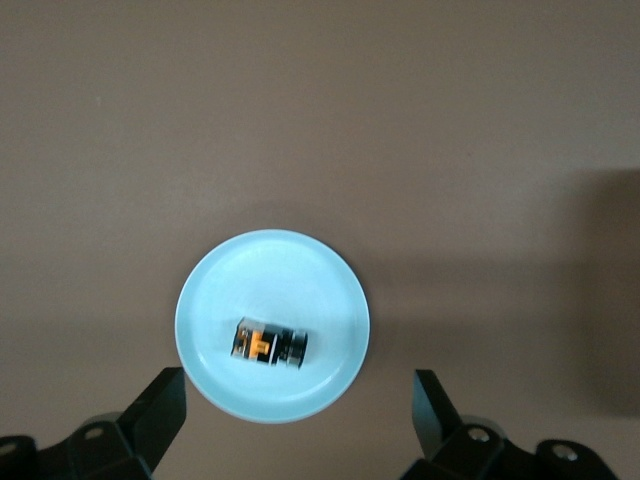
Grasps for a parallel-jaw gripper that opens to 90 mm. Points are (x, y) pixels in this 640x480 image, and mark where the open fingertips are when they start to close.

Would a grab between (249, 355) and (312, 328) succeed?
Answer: No

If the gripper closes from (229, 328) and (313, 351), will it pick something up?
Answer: Yes

